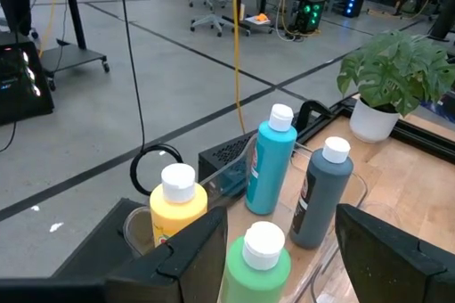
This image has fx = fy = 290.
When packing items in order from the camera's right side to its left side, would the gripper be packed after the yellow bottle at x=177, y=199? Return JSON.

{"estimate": "no"}

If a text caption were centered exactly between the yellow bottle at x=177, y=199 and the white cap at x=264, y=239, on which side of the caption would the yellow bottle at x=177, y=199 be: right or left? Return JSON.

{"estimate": "left"}

